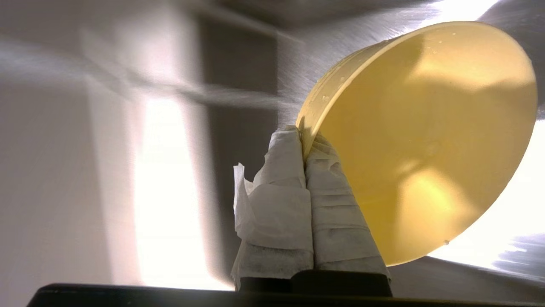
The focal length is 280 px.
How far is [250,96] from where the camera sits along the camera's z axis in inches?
18.21

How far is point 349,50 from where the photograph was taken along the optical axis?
0.429m

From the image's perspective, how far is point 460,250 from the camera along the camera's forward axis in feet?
1.233

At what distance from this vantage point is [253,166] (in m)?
0.470

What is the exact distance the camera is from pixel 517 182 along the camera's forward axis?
12.90 inches

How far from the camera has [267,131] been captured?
1.589ft

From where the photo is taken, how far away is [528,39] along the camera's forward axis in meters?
0.306

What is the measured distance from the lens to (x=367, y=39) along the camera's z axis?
1.347 feet

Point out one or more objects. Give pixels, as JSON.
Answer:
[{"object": "small pale-yellow bowl", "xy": [422, 140]}]
